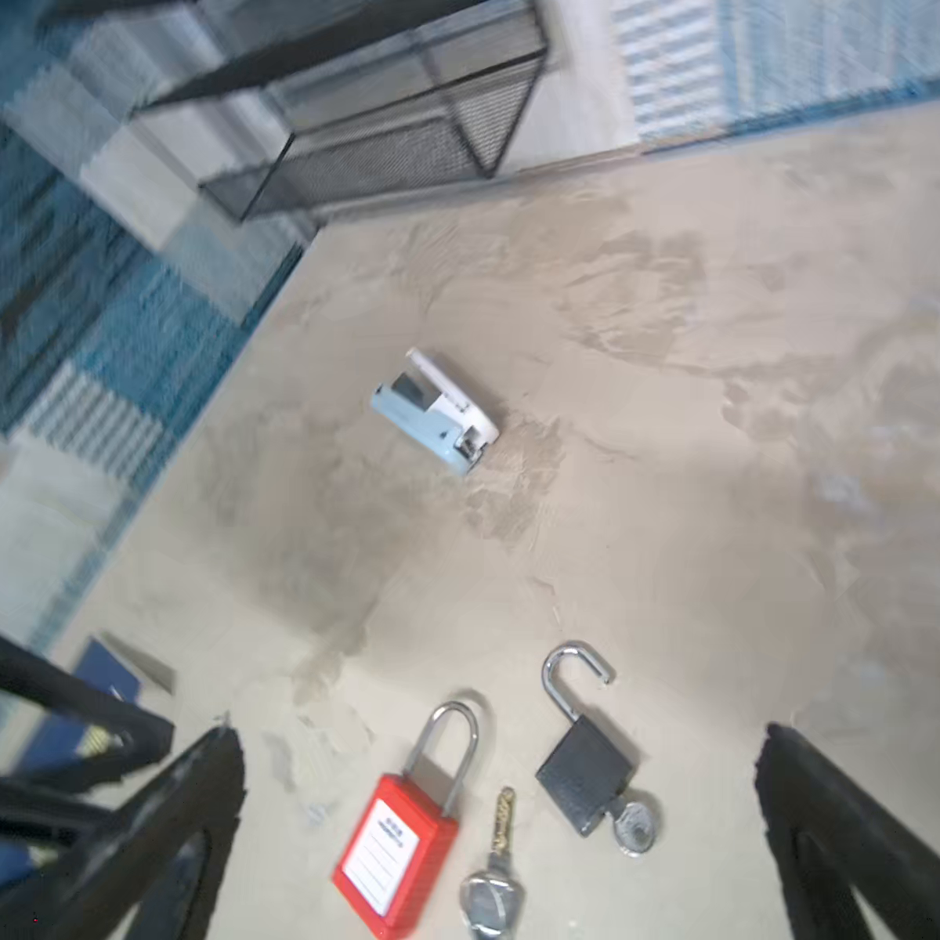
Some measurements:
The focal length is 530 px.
**Suppose the image is rotated so its left edge becomes the top edge. Would the red padlock located at (386, 873) be above or below the dark grey padlock located at (584, 775)?**
Above

**In pixel coordinates, is x of the red padlock located at (386, 873) minus x of the dark grey padlock located at (584, 775) negative or positive?**
Negative

